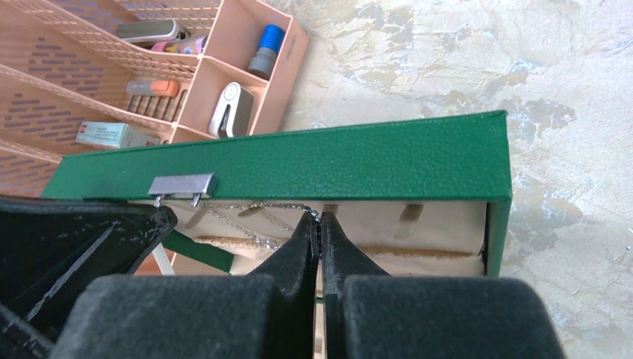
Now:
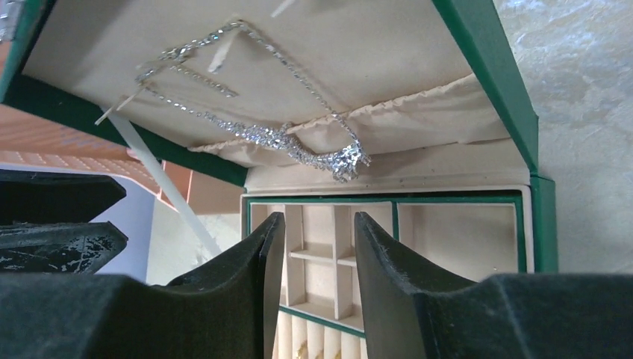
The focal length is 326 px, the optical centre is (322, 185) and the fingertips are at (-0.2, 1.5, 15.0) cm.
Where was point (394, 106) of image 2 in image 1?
[412, 259]
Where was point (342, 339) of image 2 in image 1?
out of view
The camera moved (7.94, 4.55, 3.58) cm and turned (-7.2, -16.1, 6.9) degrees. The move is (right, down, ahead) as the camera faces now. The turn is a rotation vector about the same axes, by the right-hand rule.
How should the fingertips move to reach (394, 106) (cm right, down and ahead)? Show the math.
Match in image 1: (412, 259)
Lens distortion: small
With the camera's turn undone = (412, 259) rotated by (7.2, 16.1, -6.9) degrees = (526, 205)
Disparity in x = 526 − 394 = 132 px
Pixels from centre = 526 − 322 = 204 px
Depth = (focal length × move right − pixels from centre × move ahead) / disparity = (326 × 7.94 − 204 × 3.58) / 132 = (2588.44 − 730.32) / 132 = 1858.12 / 132 = 14.1 cm
Right of the camera = (x − centre x) × depth / focal length = (394 − 322) × 14.1 / 326 = 3.1 cm
Down from the camera = (y − centre y) × depth / focal length = (106 − 185) × 14.1 / 326 = -3.4 cm
Offset = (right, down, depth) − fingertips = (3.1, -3.4, 14.1) − (-0.2, 1.5, 15.0) = (3.3, -4.9, -0.9) cm
Between the fingers? no
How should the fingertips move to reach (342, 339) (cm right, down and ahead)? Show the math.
Match in image 1: out of view, so can't triangulate
Estimated depth ≈ 22.1 cm
Right of the camera ≈ 1.3 cm
Down from the camera ≈ 10.6 cm
Offset = (right, down, depth) − fingertips = (1.3, 10.6, 22.1) − (-0.2, 1.5, 15.0) = (1.5, 9.1, 7.1) cm
Between the fingers? no
